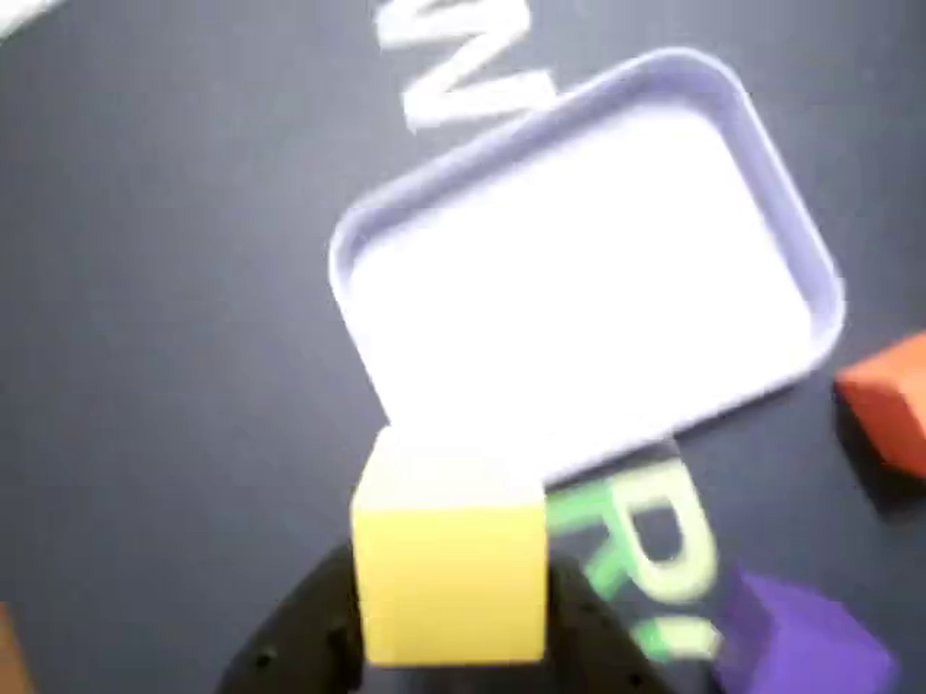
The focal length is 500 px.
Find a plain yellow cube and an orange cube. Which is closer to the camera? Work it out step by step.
Plain yellow cube: pixel (450, 571), depth: about 8.9 cm
Orange cube: pixel (890, 398), depth: about 12.6 cm
Depths: 8.9 < 12.6
Answer: plain yellow cube
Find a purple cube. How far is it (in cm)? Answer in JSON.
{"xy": [803, 642], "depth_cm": 12.1}
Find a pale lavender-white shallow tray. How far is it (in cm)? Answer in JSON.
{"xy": [789, 246], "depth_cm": 14.6}
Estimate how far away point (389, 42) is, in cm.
15.4
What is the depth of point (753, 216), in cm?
14.8
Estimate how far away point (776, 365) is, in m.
0.15
